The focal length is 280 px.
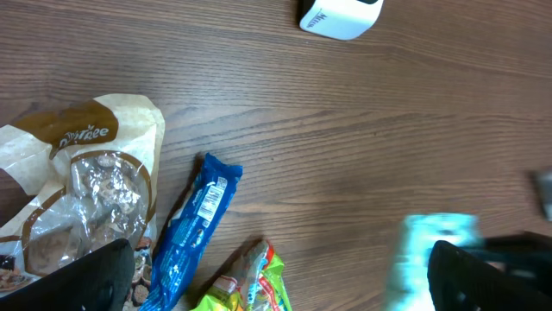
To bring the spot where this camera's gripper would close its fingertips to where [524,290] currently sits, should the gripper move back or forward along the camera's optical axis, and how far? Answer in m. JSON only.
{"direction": "back", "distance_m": 0.034}

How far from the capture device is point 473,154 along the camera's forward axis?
0.523m

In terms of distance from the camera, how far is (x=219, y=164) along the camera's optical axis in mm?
305

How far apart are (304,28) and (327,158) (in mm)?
177

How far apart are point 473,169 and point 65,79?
0.643 meters

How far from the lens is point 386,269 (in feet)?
1.489

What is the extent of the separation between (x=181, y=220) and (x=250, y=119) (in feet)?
0.469

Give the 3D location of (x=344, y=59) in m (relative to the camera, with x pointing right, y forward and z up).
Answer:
(0.096, 0.399, 0.139)

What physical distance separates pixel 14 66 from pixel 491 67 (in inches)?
28.11

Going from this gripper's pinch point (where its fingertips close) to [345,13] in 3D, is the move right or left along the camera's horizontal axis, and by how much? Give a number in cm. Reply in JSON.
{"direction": "right", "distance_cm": 8.1}

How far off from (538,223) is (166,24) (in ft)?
2.724

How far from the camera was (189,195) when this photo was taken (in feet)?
0.984

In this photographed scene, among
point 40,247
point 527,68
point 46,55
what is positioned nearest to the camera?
point 40,247

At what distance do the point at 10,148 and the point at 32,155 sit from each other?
1.5 centimetres

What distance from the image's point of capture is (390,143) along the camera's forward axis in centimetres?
44.1

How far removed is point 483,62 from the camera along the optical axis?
0.521 m

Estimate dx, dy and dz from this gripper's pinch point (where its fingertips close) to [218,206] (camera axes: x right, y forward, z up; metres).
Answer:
(-0.062, 0.203, -0.019)

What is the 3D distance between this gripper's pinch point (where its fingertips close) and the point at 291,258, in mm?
307

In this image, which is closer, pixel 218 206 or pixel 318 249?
pixel 218 206

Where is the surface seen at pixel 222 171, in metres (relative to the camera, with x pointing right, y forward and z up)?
(-0.059, 0.300, -0.016)

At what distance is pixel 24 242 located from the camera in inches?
9.28

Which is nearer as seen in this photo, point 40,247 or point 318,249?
point 40,247

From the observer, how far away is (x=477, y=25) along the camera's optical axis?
0.509 meters

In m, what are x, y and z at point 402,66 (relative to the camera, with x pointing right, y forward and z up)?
(0.198, 0.442, 0.142)

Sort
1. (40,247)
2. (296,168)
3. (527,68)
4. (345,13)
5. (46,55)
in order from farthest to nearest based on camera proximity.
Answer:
(527,68) > (296,168) > (345,13) > (46,55) > (40,247)

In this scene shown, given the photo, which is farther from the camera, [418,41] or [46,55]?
[418,41]

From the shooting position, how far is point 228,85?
33.6 centimetres
